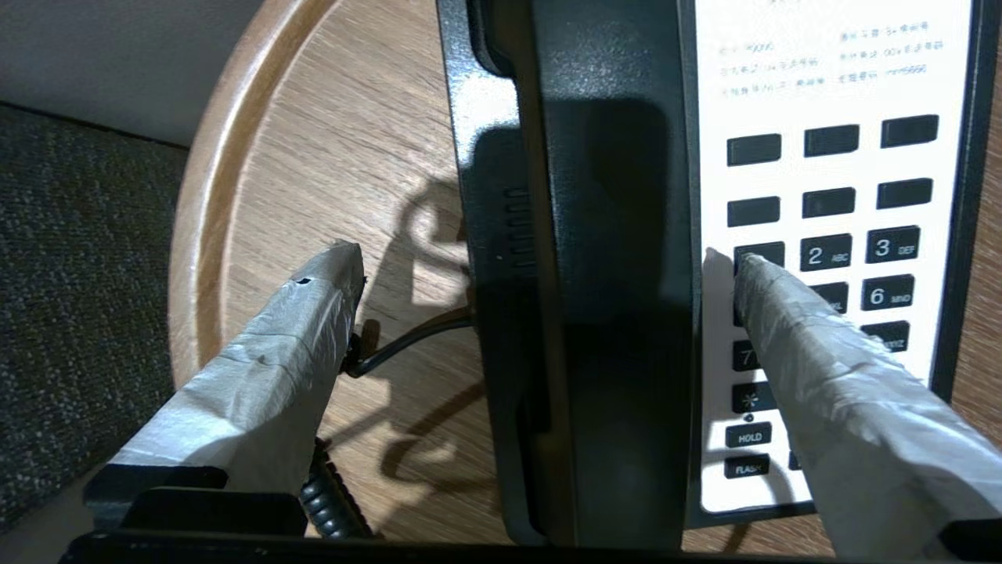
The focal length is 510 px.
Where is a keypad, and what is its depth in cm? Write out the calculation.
Location: (892, 244)
Edges: (866, 247), (918, 241)
Apparent span = √((918 - 866)² + (247 - 241)²) = 52 px
Real span ≈ 1.4 cm
Distance = focal length × real span / apparent span = 510 × 1.4 / 52 = 13.7 cm
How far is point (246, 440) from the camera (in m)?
0.08
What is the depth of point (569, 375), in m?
0.12
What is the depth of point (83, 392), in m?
0.34
